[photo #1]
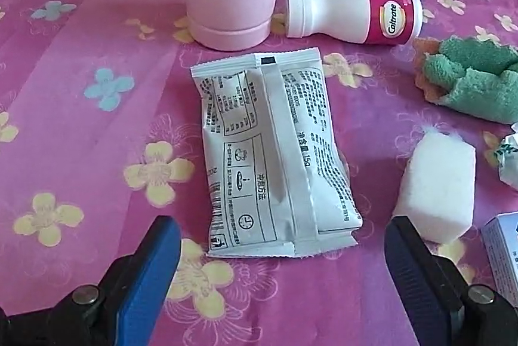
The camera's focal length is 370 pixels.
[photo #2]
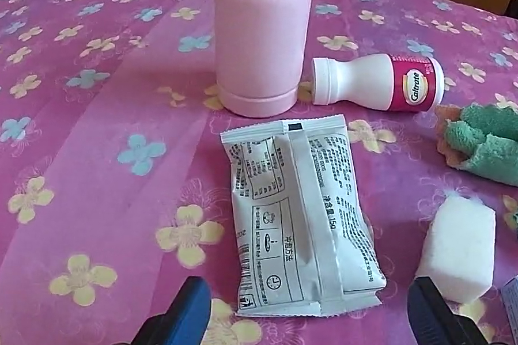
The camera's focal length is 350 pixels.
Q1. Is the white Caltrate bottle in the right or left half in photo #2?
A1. right

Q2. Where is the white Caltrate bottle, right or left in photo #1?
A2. right

